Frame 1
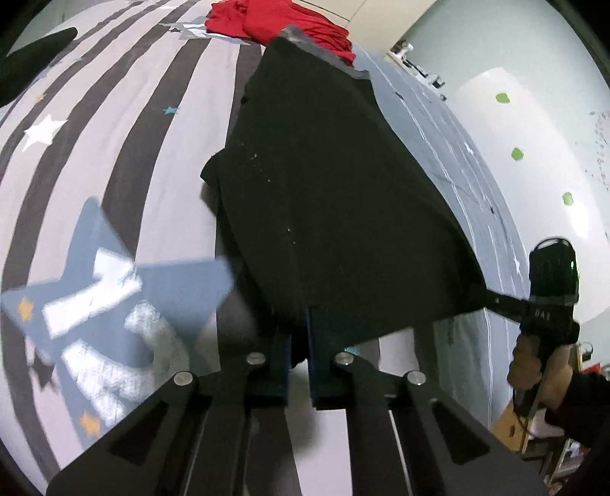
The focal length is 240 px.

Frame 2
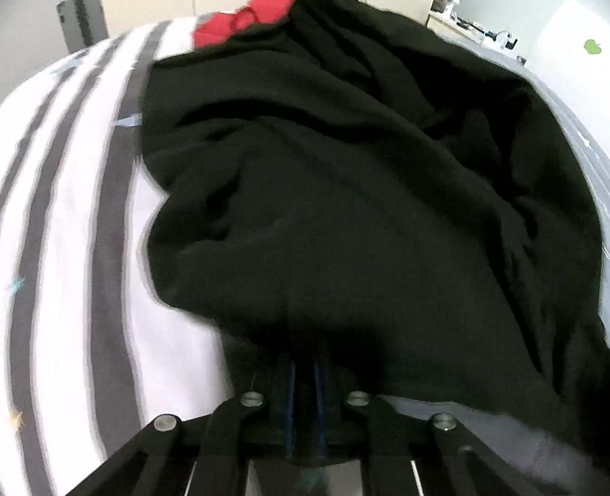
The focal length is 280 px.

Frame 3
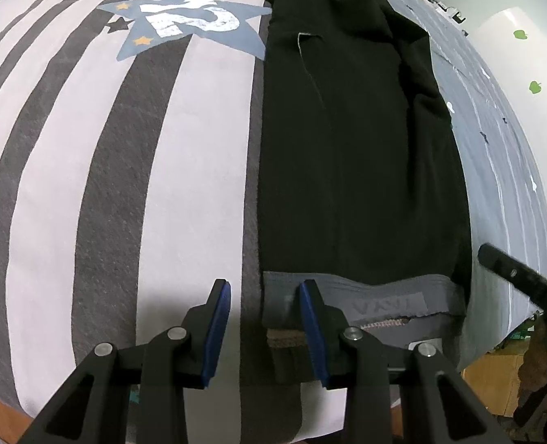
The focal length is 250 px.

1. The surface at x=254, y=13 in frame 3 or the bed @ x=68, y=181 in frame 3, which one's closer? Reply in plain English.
I'd say the bed @ x=68, y=181 in frame 3.
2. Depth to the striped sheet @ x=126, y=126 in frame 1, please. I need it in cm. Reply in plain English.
The depth is 15.0 centimetres.
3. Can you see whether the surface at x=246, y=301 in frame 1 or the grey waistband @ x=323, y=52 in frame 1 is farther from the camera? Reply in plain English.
The grey waistband @ x=323, y=52 in frame 1 is more distant.
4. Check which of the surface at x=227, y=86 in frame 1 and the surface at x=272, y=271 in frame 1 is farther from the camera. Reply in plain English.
The more distant is the surface at x=227, y=86 in frame 1.
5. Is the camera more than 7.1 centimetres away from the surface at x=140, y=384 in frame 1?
Yes.
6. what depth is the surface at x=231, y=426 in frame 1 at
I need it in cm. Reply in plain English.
Estimated at 4.6 centimetres.
